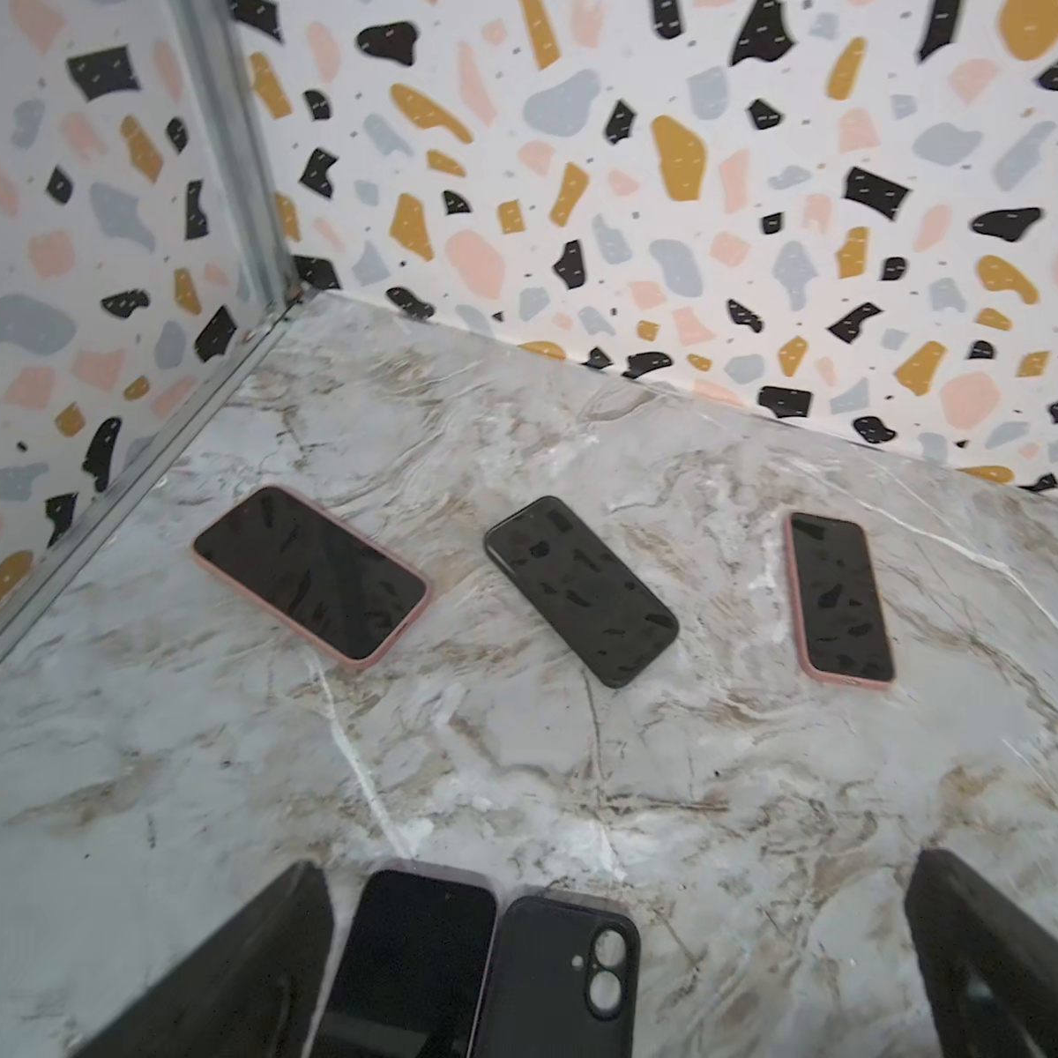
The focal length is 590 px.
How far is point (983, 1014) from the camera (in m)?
0.08
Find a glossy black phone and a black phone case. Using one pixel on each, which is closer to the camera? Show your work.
Glossy black phone: pixel (837, 604), depth ≈ 47.0 cm
Black phone case: pixel (537, 1011), depth ≈ 29.6 cm
Compare the depths: 29.6 < 47.0
Closer to the camera: black phone case
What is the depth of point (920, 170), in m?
0.46
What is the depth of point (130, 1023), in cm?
6.4
